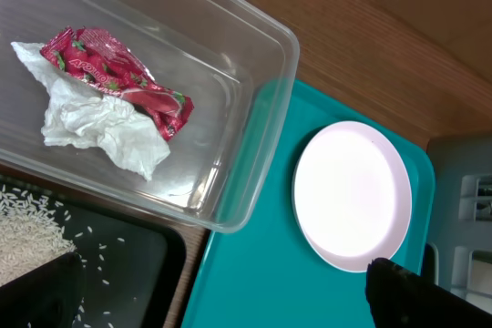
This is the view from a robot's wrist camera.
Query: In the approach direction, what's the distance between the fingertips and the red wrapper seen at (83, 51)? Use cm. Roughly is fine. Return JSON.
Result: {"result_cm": 20}
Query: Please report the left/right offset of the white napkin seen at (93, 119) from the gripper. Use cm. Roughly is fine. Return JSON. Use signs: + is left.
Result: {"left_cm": 12}
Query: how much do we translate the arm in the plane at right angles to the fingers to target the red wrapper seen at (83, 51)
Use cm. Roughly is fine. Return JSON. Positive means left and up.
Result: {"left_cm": 12, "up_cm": 5}
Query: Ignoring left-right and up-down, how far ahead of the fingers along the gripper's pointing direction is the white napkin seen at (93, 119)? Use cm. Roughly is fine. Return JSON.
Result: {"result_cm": 18}
